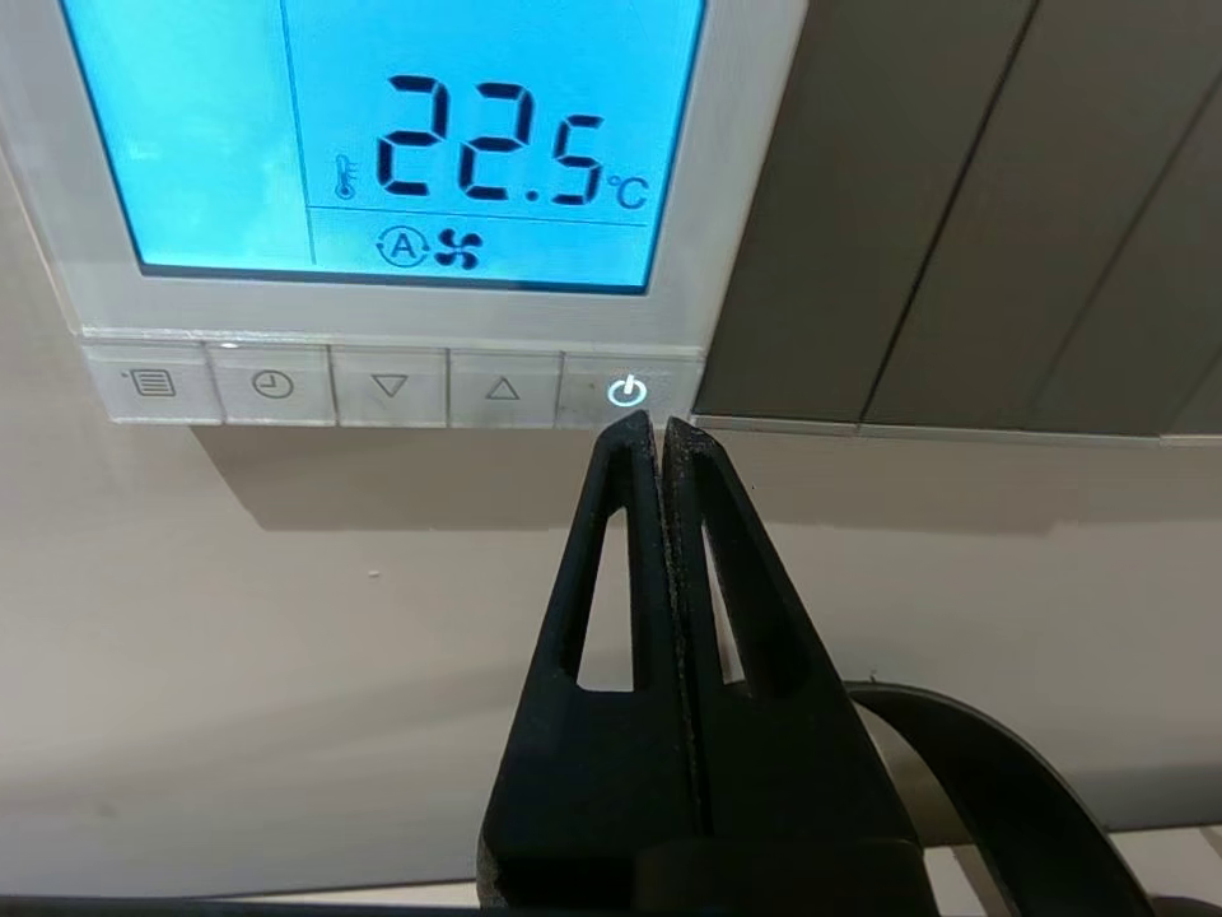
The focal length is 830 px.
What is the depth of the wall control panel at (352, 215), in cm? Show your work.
True size ≈ 8.9 cm
Endpoints: (27, 215), (747, 215)
Size in the image = 747 − 27 = 720 px
Depth = focal length × true size ÷ size in the image = 830 × 8.9 ÷ 720 = 10.3 cm
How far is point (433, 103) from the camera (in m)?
0.10
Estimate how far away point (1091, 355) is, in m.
0.14
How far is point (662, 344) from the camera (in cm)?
12.3
